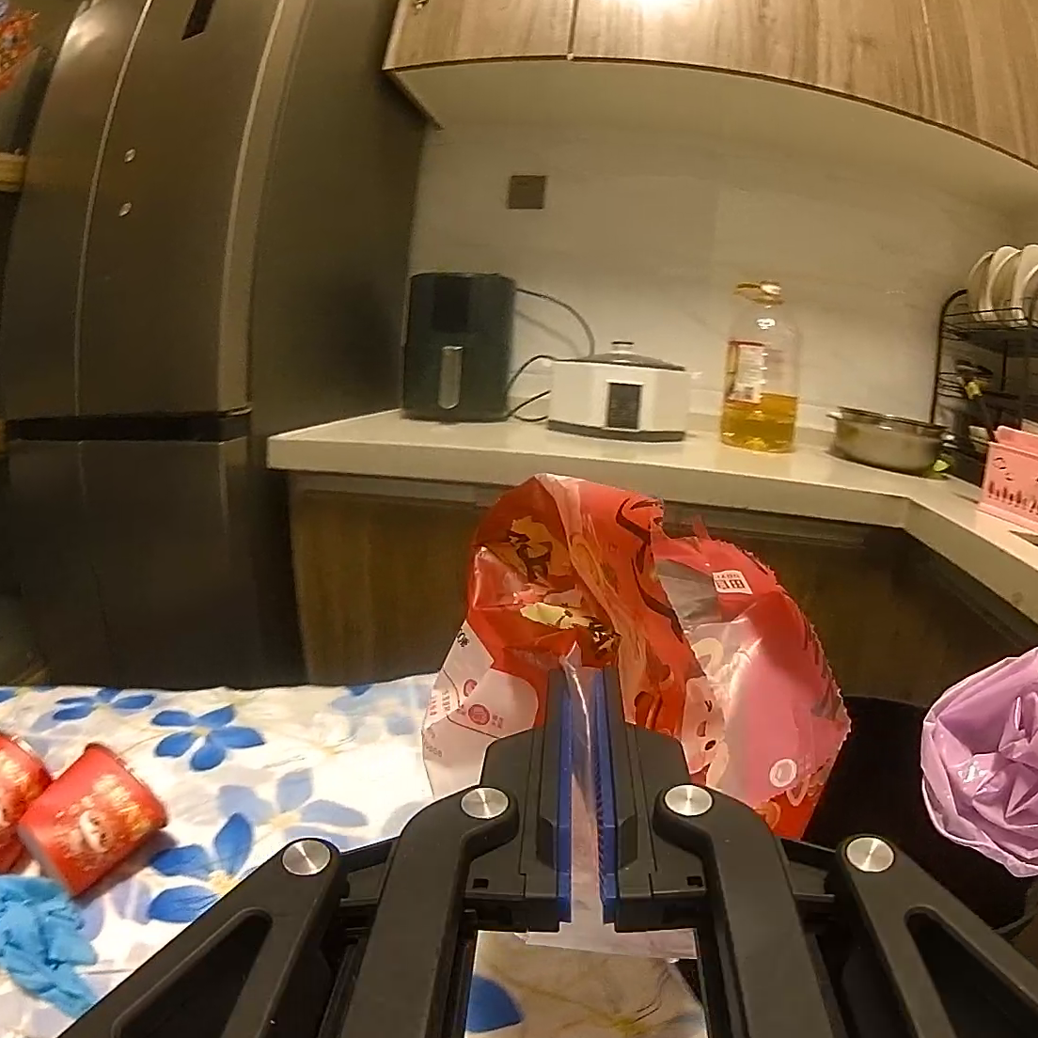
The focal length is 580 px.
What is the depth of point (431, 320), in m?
1.03
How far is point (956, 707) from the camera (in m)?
0.15
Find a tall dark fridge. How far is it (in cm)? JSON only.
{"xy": [203, 295], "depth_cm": 62.1}
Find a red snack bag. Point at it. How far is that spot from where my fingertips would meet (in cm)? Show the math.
Where the fingertips would meet: pixel (582, 700), depth ≈ 13.1 cm
Red snack bag: pixel (564, 580), depth ≈ 15.5 cm
Ahead = object depth − fingertip depth = 15.5 − 13.1 = 2.4 cm
Right of the fingertips ≈ -0.5 cm
Down from the fingertips ≈ -2.6 cm
Straight-line distance = √(ahead² + right² + down²) = √(2.4² + (-0.5)² + (-2.6)²) = 3.6 cm
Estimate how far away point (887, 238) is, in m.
1.11
